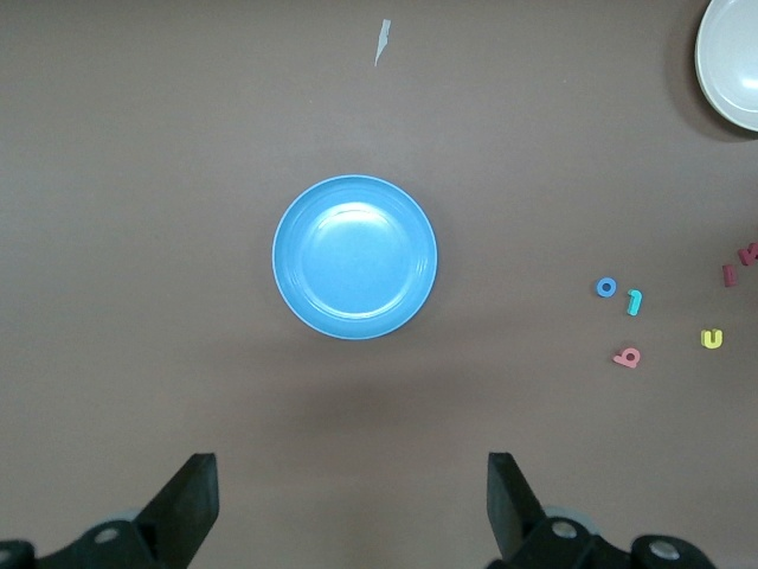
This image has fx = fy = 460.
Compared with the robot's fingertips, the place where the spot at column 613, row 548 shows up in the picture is lower.
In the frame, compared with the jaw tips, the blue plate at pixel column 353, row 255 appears higher.
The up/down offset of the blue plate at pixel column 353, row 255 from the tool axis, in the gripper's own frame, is 6.9 cm up.
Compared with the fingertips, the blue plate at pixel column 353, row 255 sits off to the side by 2.7 cm to the left.
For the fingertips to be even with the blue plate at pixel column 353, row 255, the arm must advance 41.3 cm.
